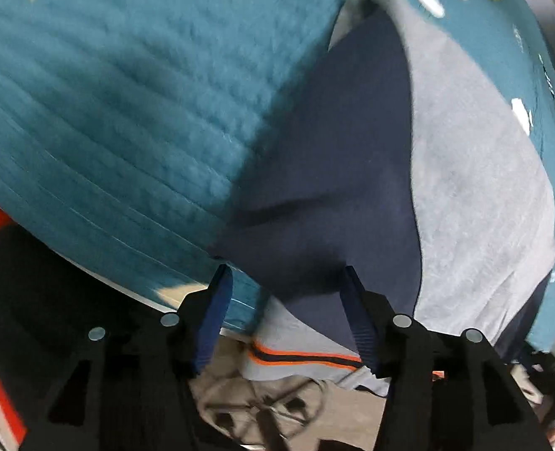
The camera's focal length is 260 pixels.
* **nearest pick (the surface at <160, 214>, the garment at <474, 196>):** the surface at <160, 214>
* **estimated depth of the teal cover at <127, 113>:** 11 centimeters
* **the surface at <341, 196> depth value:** 13 centimeters
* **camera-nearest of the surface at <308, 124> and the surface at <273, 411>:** the surface at <308, 124>
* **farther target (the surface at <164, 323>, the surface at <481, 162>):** the surface at <481, 162>
